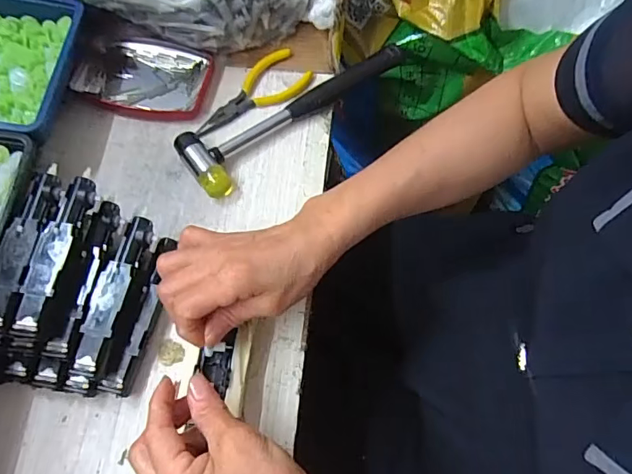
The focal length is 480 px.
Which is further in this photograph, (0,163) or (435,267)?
(435,267)

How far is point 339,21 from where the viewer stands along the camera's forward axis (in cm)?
46.0

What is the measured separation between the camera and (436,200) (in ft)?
1.191

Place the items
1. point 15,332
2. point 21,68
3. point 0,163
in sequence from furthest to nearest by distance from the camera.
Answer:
1. point 21,68
2. point 0,163
3. point 15,332

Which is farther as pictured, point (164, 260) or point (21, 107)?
point (21, 107)

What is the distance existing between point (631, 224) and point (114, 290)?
12.39 inches

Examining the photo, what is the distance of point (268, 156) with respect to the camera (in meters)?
0.430

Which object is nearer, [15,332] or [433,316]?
[15,332]

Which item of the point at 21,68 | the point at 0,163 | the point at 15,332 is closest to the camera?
the point at 15,332

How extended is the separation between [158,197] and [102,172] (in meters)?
0.059

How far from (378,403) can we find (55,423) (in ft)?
0.960

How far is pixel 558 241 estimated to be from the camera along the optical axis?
248mm

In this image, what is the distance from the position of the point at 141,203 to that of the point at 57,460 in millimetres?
203

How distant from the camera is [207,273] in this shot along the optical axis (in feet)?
0.995

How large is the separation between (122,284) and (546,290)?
27.6cm

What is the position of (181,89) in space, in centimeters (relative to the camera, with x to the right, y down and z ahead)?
(-12.8, -14.1, 45.8)

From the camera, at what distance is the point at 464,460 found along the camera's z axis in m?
0.335

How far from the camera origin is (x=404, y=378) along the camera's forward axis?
45.6 centimetres

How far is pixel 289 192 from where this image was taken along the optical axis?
41.8cm

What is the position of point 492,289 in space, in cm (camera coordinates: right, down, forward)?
(12.0, 3.6, 32.7)

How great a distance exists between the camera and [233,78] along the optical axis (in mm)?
468

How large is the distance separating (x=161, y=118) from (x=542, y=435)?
38.4 centimetres

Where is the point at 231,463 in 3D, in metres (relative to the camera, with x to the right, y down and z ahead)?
(-0.044, 0.117, 0.247)
